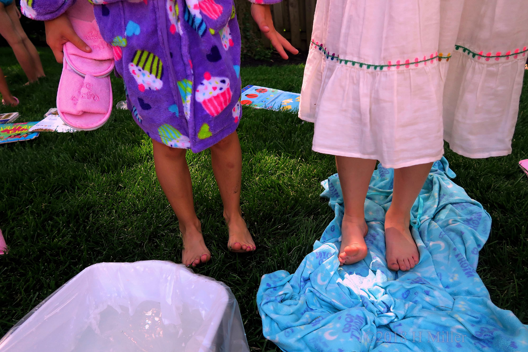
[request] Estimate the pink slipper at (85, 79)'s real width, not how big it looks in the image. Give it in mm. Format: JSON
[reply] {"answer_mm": 90}
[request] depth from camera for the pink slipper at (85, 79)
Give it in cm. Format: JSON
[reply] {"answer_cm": 86.3}
